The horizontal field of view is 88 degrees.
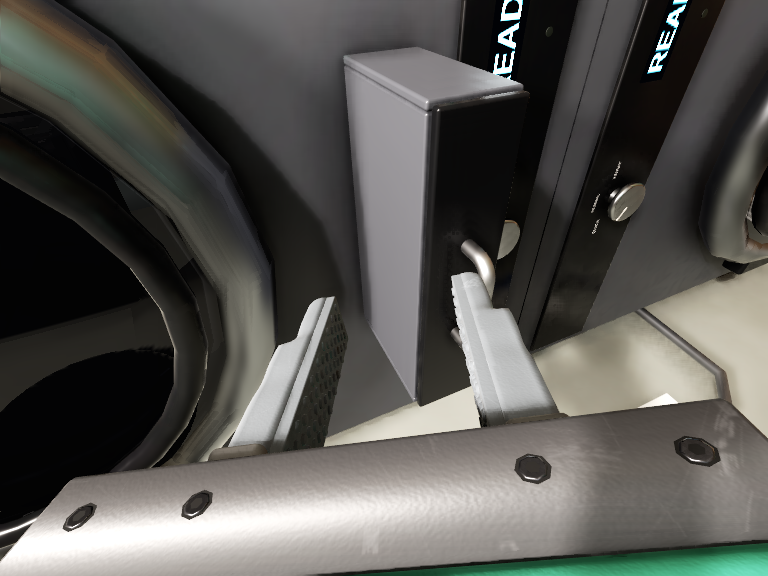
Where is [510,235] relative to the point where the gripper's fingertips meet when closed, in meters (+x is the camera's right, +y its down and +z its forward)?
(0.132, -0.065, 0.280)

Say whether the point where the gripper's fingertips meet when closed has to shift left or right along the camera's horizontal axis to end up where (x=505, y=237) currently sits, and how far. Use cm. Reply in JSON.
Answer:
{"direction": "right", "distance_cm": 12.6}

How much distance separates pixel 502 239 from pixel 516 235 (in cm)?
1.9

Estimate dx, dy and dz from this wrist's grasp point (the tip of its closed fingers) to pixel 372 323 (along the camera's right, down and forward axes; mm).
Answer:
(-17, 30, 268)

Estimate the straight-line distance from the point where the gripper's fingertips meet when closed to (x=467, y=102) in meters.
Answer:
0.114

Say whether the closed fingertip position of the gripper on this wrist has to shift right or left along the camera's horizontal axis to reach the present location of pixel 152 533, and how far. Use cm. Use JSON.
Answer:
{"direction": "left", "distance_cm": 3.9}

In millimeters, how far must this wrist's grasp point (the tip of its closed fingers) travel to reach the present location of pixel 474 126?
112

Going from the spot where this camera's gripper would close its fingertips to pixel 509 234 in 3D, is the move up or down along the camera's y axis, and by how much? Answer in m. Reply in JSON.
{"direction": "up", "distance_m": 0.066}

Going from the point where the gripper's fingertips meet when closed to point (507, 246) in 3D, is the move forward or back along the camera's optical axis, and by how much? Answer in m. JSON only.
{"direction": "forward", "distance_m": 0.289}

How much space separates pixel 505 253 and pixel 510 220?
42mm

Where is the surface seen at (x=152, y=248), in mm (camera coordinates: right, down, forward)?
(-142, -24, 244)

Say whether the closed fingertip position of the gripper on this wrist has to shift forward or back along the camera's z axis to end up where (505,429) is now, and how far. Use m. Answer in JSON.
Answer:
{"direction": "back", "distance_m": 0.091}

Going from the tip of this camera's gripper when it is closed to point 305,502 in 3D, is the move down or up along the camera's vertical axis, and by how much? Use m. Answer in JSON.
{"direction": "down", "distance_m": 0.023}

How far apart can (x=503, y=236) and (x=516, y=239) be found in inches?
0.85

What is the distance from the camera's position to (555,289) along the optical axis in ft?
1.886

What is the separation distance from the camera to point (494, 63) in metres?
0.326

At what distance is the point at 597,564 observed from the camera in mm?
43

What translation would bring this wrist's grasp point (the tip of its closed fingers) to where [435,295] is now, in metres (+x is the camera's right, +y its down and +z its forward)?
(0.030, -0.003, 0.120)

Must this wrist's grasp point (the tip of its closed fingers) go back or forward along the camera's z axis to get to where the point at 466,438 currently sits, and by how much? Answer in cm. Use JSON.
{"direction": "back", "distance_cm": 9.1}

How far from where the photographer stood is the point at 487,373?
0.093m
